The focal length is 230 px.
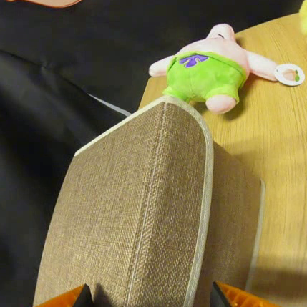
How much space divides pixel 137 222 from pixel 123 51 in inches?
32.09

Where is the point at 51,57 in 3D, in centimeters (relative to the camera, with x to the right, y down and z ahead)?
(-40.3, -46.6, 82.0)

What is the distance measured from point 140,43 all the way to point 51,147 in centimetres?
55.6

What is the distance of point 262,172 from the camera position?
293 millimetres

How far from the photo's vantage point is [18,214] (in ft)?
2.34

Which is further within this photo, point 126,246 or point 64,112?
point 64,112

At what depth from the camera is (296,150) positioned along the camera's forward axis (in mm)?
269

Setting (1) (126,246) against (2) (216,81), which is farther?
(2) (216,81)

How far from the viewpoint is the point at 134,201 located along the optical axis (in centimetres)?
14.1

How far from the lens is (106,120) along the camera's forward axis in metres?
1.03

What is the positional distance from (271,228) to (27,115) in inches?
35.47

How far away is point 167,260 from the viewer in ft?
0.40

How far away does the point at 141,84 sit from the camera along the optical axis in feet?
3.12

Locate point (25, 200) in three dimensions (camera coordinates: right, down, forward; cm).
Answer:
(-46.5, 17.9, 74.5)

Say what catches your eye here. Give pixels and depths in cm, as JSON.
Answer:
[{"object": "beige fabric storage box", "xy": [132, 225], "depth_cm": 13.1}]

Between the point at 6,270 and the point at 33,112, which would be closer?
the point at 6,270

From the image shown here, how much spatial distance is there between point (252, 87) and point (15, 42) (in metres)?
0.89

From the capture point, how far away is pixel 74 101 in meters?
0.94
